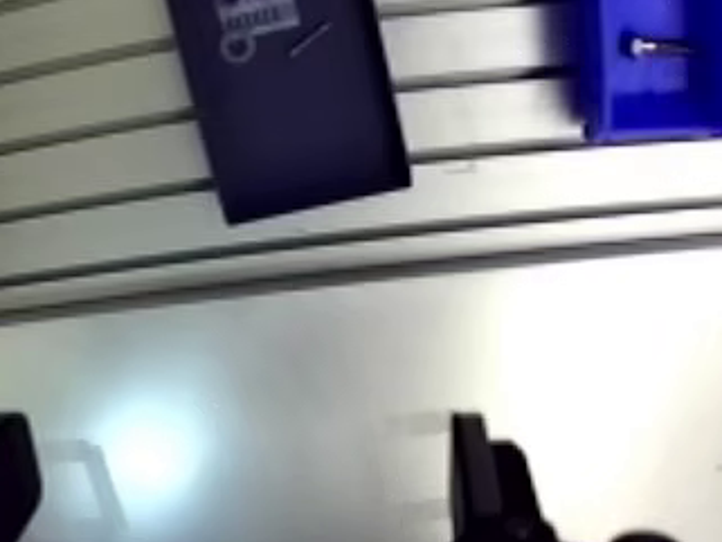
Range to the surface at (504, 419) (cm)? ~62.7 cm
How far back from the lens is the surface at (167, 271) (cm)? ~61.3 cm
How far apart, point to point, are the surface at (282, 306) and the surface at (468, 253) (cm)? ~13.5 cm
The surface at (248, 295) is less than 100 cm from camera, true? yep
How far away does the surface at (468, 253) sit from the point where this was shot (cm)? ~59.9 cm
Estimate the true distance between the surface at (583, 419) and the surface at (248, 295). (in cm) ~26.3 cm
